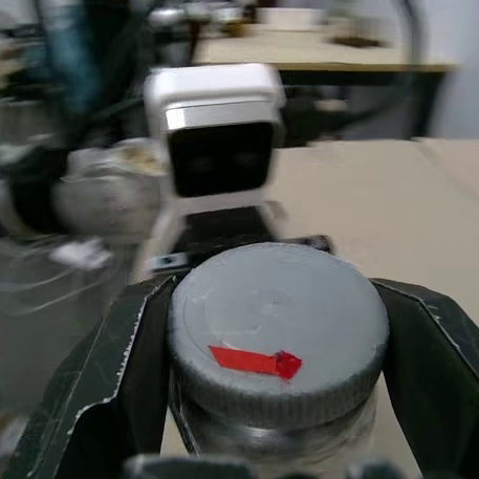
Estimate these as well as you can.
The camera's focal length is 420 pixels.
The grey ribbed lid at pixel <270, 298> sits 9 centimetres from the camera.
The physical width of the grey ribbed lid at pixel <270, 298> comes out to 4 centimetres.
